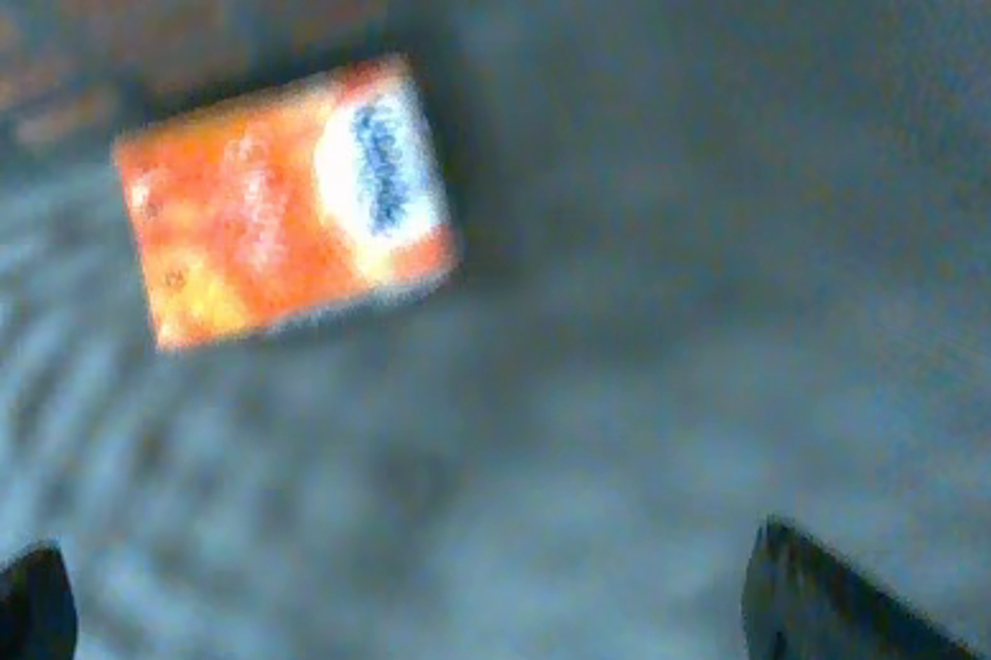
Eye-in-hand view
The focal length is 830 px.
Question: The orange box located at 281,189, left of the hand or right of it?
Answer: Left.

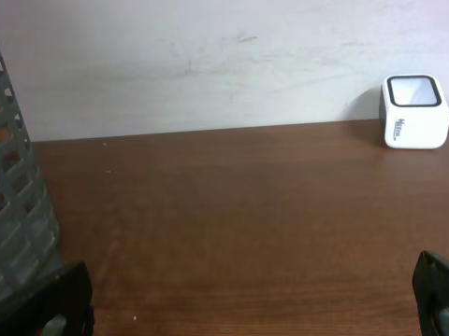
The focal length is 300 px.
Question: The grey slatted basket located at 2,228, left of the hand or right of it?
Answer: Left.

